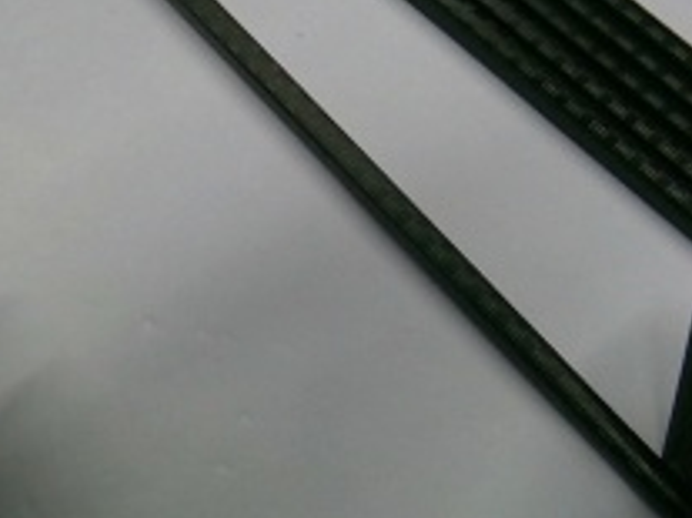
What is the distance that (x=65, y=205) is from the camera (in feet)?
0.352

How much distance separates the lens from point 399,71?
0.124 meters

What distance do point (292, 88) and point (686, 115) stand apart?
2.47 inches

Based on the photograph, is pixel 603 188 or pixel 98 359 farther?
pixel 603 188

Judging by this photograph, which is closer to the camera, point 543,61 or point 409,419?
point 409,419

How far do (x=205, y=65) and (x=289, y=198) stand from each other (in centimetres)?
2.9

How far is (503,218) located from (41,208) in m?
0.071

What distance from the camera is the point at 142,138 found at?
11.4cm

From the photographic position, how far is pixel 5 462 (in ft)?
0.300

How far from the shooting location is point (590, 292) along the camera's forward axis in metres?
0.112

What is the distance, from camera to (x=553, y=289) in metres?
0.111

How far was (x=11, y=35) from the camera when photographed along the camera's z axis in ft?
0.391

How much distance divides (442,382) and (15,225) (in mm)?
67

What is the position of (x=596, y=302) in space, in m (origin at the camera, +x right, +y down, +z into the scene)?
(0.036, 0.006, 0.111)

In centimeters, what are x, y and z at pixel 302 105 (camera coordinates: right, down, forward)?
(-0.7, -2.5, 11.9)

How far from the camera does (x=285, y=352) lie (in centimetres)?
10.2

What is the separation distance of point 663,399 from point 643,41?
60 mm

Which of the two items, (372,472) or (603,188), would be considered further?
(603,188)

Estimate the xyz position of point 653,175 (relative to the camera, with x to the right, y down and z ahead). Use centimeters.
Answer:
(4.6, -1.3, 11.8)

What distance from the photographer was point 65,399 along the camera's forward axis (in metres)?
0.096
